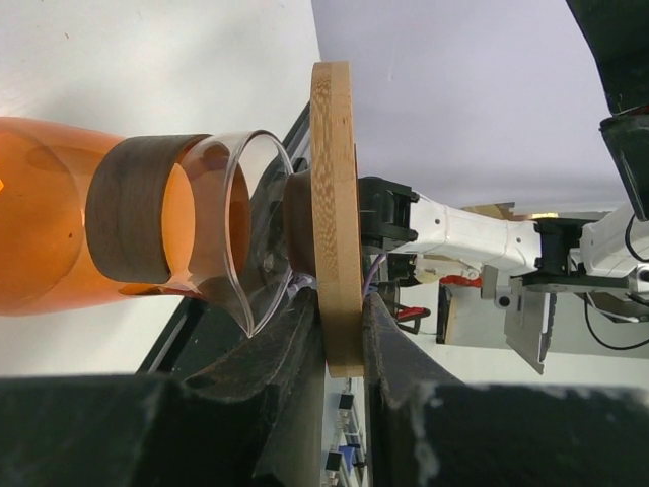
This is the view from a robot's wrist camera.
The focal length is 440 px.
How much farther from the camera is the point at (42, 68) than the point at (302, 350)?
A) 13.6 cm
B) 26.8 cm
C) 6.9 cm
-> A
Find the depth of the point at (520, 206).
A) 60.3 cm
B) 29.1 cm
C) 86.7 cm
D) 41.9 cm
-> C
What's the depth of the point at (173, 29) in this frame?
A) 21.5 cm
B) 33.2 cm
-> B
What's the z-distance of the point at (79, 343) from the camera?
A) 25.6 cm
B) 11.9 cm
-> A
